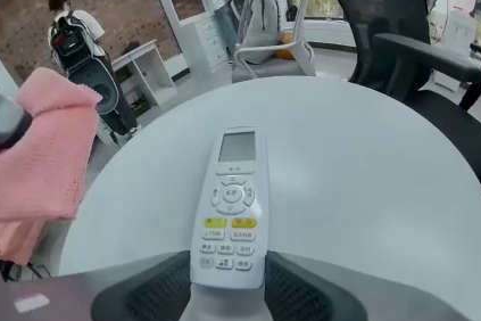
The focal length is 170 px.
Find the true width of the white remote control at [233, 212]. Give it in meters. 0.051 meters
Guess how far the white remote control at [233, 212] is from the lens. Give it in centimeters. 11.9 centimeters
